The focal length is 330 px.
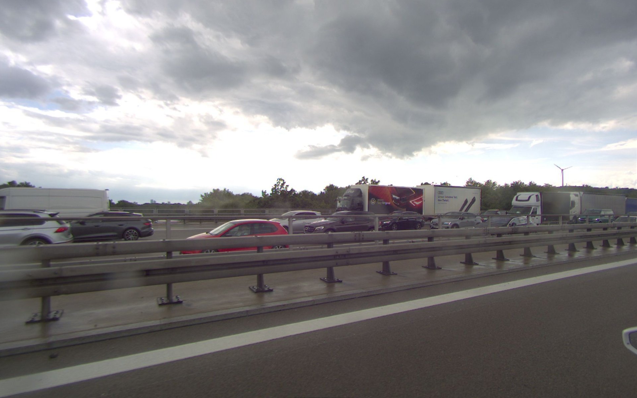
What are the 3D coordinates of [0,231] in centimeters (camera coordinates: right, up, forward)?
(-1046, -101, 1088)

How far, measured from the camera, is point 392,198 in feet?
101

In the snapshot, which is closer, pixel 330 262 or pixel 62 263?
pixel 330 262

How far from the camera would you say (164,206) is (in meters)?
28.1

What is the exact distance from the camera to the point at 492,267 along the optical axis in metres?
7.14

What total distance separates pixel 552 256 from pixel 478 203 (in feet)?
102

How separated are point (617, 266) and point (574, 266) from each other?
1254 mm

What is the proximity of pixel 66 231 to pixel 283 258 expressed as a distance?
10.8 meters

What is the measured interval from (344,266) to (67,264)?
208 inches

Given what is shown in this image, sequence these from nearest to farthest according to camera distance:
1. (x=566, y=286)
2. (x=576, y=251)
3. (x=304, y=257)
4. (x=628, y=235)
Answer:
(x=304, y=257) < (x=566, y=286) < (x=576, y=251) < (x=628, y=235)

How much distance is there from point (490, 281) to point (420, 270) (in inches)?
50.5

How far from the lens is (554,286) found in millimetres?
5891

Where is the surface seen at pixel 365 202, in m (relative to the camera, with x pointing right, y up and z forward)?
(4.30, -0.29, 29.50)

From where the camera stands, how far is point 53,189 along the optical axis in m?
17.8

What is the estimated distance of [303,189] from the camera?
63.9 m

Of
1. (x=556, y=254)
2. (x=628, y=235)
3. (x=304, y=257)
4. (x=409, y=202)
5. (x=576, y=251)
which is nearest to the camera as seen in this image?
(x=304, y=257)

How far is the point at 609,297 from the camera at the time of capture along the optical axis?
17.2ft

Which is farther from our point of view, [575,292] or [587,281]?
[587,281]

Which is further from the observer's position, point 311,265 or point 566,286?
point 566,286

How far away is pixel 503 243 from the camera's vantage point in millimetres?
8178

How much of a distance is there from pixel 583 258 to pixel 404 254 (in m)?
6.04

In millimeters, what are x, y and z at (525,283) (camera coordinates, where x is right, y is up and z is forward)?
(3918, -1531, 6157)

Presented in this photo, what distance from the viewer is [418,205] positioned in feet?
107
